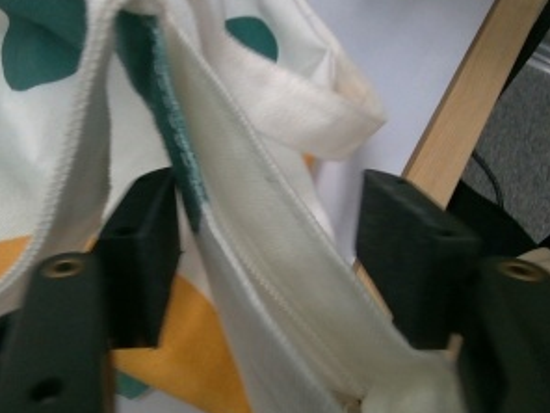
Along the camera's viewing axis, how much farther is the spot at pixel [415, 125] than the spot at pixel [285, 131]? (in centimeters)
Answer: In this image, the spot at pixel [415, 125] is behind the spot at pixel [285, 131] by roughly 7.0 cm.
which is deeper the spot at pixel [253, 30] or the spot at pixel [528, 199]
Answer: Between the spot at pixel [253, 30] and the spot at pixel [528, 199], the object deeper in the scene is the spot at pixel [528, 199].
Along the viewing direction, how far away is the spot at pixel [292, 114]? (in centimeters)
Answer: The range from the camera to the spot at pixel [292, 114] is 17.7 cm.
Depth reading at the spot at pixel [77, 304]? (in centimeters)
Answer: The depth of the spot at pixel [77, 304] is 6.1 cm.
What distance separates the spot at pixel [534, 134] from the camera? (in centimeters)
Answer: Along the camera's viewing axis, the spot at pixel [534, 134] is 97.6 cm out.
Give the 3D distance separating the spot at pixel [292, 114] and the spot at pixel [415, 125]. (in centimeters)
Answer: The direct distance between the spot at pixel [292, 114] and the spot at pixel [415, 125] works out to 10.6 cm.
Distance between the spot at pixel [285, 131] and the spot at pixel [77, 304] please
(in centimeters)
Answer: The direct distance between the spot at pixel [285, 131] and the spot at pixel [77, 304] works out to 13.3 cm.
